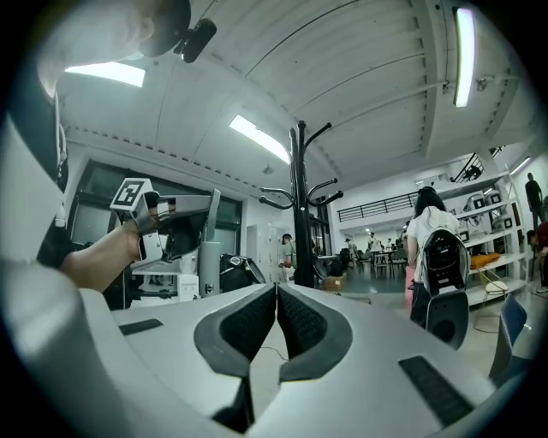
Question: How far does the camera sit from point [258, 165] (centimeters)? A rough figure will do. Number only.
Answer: 239

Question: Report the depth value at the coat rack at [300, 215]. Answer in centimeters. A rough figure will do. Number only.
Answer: 40

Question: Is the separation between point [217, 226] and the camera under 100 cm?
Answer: nope

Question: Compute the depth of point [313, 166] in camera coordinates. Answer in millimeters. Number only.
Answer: 2416

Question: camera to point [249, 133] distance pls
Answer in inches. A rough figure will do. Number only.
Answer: 51

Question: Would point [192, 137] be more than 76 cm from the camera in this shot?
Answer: yep

